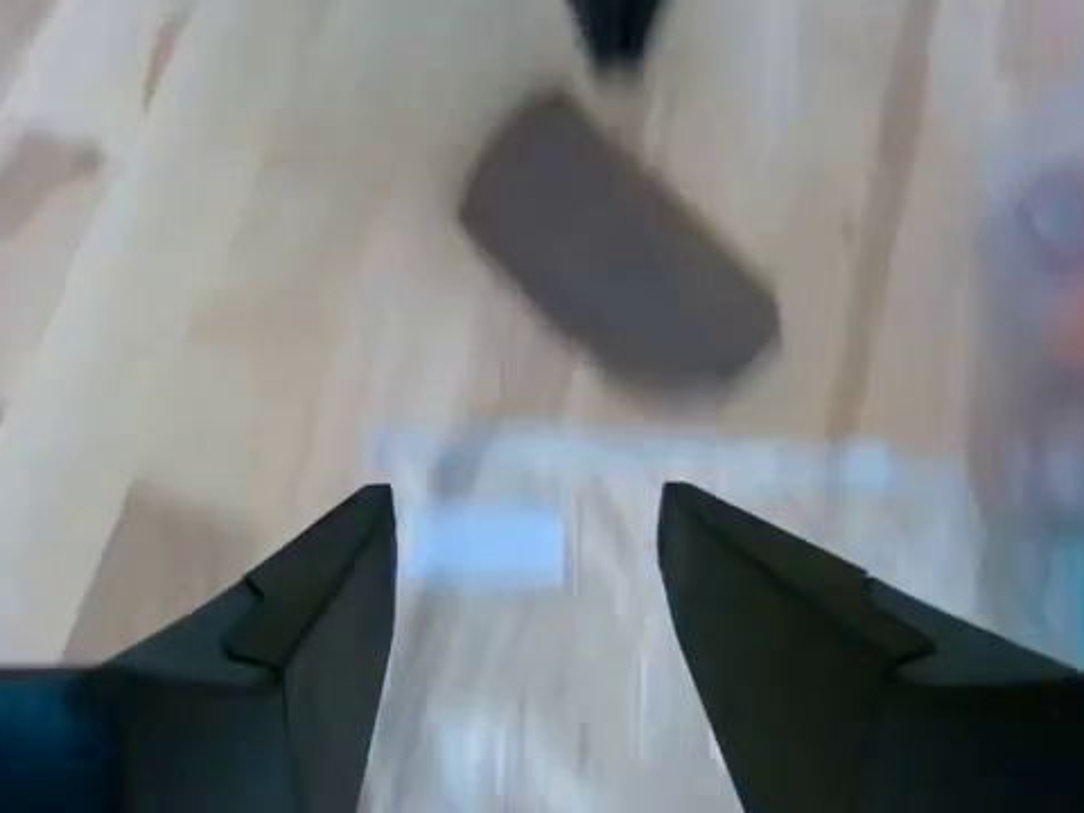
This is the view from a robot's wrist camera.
<question>What is the length of the roll at (617,269) at its widest or tallest, whichever is longer? A rough figure will do.</question>
<answer>5in</answer>
<question>If I'm looking through this camera, how far away is the roll at (617,269)? A rough figure will do.</question>
<answer>10in</answer>
